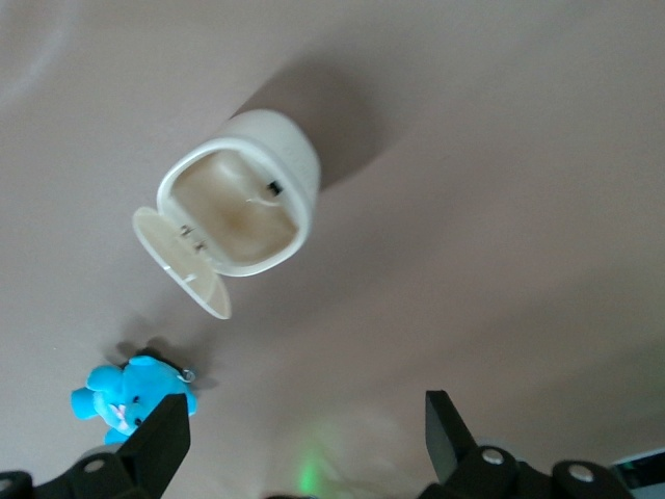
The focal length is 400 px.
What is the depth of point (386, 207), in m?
0.499
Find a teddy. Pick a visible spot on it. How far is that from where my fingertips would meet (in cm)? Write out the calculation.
Where the fingertips would meet: pixel (312, 387), depth: about 15.5 cm
Teddy: pixel (125, 394), depth: about 67.4 cm
Ahead = object depth - fingertip depth = 67.4 - 15.5 = 51.9 cm
Right of the fingertips: about -35.0 cm
Down from the fingertips: about 19.2 cm
Distance = sqrt(ahead^2 + right^2 + down^2) = sqrt(51.9^2 + (-35.0)^2 + 19.2^2) = 65.5 cm
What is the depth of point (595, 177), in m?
0.450
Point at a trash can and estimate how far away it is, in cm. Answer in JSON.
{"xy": [243, 198], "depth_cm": 43.5}
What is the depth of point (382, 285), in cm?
56.8
